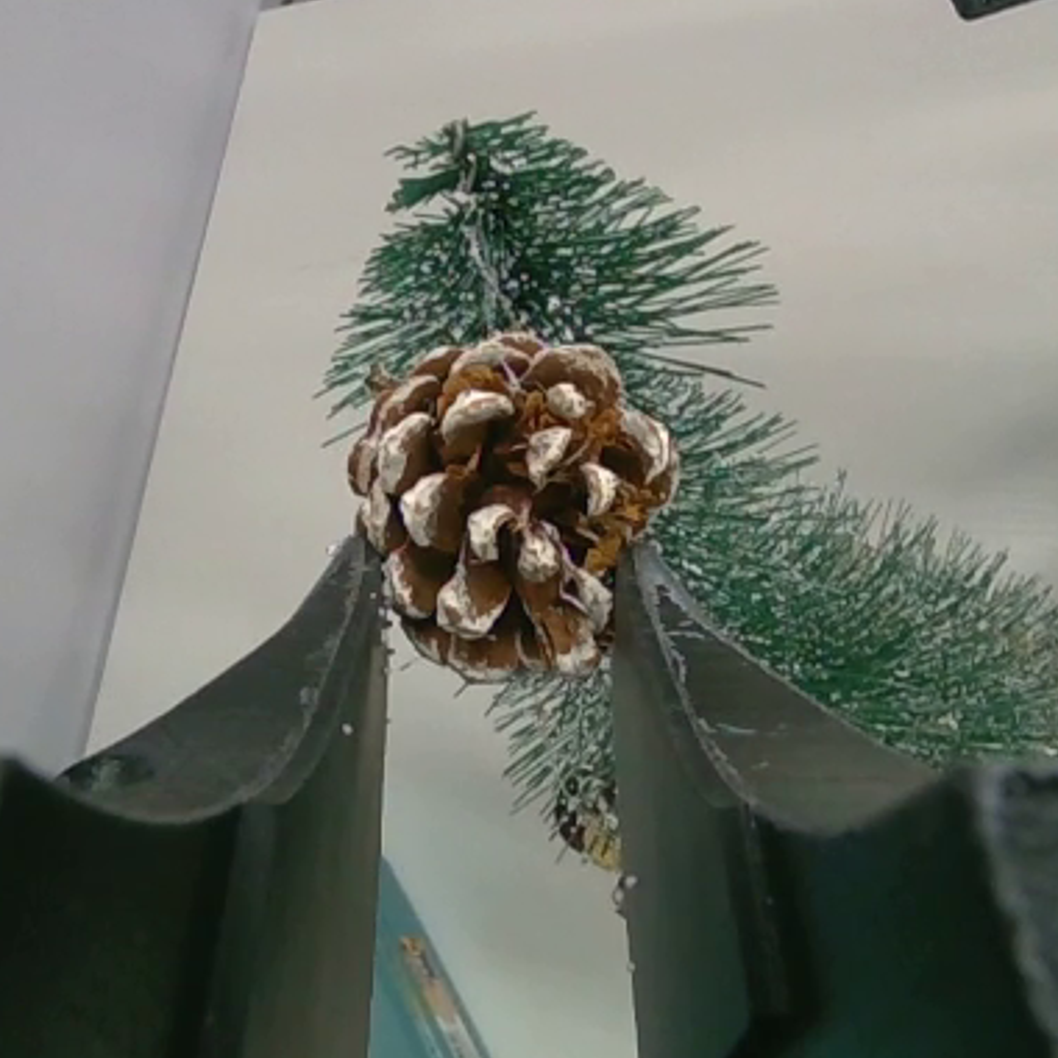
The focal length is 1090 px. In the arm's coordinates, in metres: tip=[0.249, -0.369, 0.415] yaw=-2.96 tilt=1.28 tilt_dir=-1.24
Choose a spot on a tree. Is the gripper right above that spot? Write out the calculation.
Tree: pixel (909, 627)
Spot straight below the gripper: (511, 563)
Gap right in the image ≈ 0.030 m
Gap up in the image ≈ 0.015 m (measured in the arm's xy plane; from this camera angle, the point appears below the landing spot)
Image right, in the arm's axes = (cos(yaw), sin(yaw)) = (cos(-2.96), sin(-2.96)) = (-0.984, -0.181)
Image up, in the arm's axes = (-sin(yaw), cos(yaw)) = (0.181, -0.984)
Move = gap right · image right + gap up · image up = 0.030 · (-0.984, -0.181) + 0.015 · (0.181, -0.984) = (-0.027, -0.020) m
New position = tip + move = (0.249, -0.369) + (-0.027, -0.020) = (0.222, -0.389) m
Length of the move = √((-0.027)² + (-0.020)²) = 0.034 m
Lined up (within 0.02 m)? 0.034 ≥ 0.02, so no
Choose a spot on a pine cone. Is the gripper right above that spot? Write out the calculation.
Pine cone: pixel (505, 474)
Spot straight below the gripper: (511, 563)
Gap right in the image ≈ 0.005 m
Gap up in the image ≈ 0.008 m
Image right, in the arm's axes = (cos(yaw), sin(yaw)) = (cos(-2.96), sin(-2.96)) = (-0.984, -0.181)
Image up, in the arm's axes = (-sin(yaw), cos(yaw)) = (0.181, -0.984)
Move = gap right · image right + gap up · image up = 0.005 · (-0.984, -0.181) + 0.008 · (0.181, -0.984) = (-0.003, -0.009) m
New position = tip + move = (0.249, -0.369) + (-0.003, -0.009) = (0.246, -0.378) m
Length of the move = √((-0.003)² + (-0.009)²) = 0.009 m
Lined up (within 0.02 m)? 0.009 < 0.02, so yes
